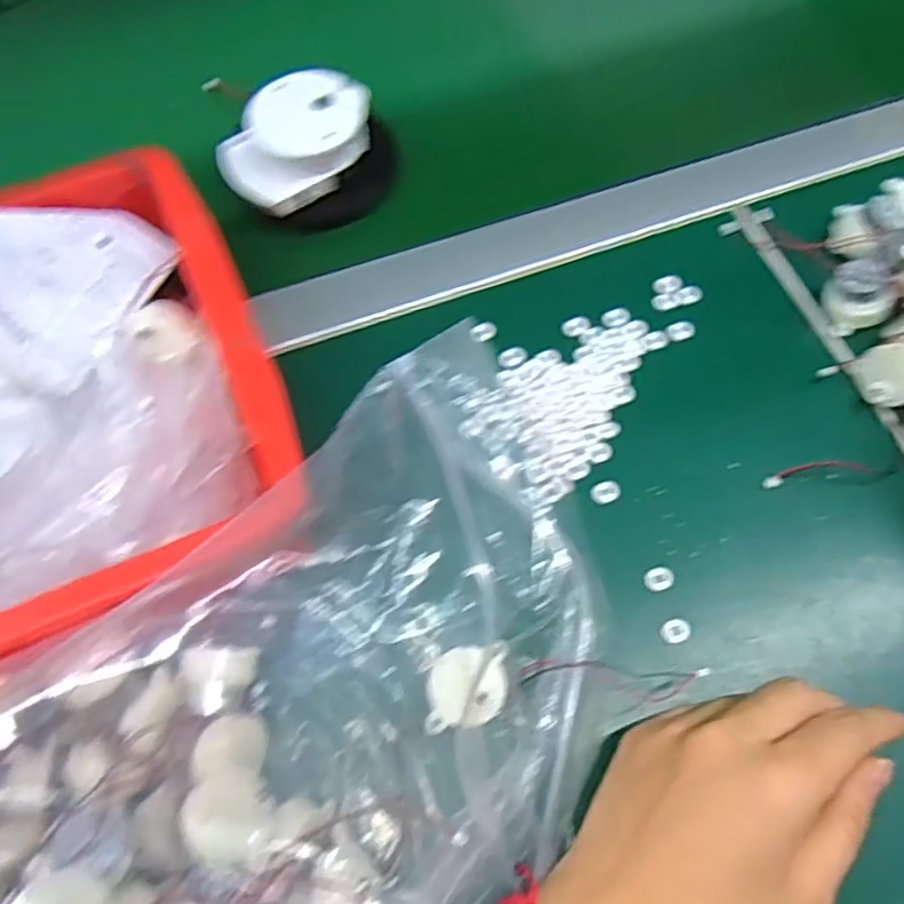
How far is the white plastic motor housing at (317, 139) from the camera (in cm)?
42.8
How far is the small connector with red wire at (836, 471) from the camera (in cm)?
36.9
